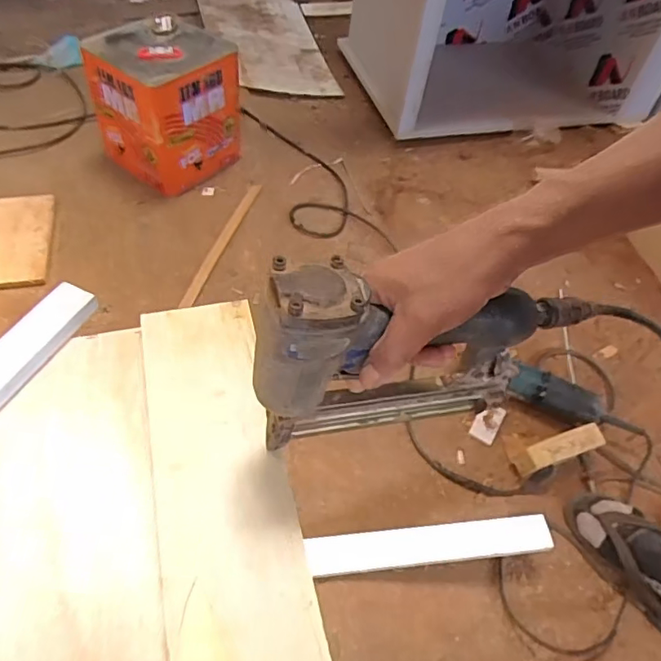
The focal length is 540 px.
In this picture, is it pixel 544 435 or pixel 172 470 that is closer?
pixel 172 470

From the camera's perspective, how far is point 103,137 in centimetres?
117.3

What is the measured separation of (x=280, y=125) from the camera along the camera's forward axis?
4.500 ft

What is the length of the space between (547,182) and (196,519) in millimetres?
317

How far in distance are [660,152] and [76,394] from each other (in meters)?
0.445

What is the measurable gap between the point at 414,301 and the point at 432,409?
15.1cm

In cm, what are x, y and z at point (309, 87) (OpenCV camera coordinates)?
(-6.0, -69.6, 154.5)

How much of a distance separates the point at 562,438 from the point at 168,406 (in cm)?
68.5

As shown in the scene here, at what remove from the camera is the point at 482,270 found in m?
0.313

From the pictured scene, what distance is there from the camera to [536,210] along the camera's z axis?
310 millimetres

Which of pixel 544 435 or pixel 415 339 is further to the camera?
pixel 544 435

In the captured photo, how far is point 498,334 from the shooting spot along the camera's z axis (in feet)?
1.230

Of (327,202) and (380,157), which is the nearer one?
(327,202)

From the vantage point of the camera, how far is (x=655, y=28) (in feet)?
4.646

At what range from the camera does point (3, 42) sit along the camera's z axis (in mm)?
1438

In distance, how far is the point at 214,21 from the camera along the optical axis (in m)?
1.636

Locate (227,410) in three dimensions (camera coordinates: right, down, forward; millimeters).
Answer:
(-85, 66, 443)

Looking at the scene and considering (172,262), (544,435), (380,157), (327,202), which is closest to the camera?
(544,435)

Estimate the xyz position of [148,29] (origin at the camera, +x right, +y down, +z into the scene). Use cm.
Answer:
(-37.2, -61.3, 108.9)

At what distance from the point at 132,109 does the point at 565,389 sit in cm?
95.6

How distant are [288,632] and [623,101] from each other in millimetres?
1726

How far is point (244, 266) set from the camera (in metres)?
1.009

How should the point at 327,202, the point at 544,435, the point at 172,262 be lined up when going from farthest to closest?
the point at 327,202, the point at 172,262, the point at 544,435
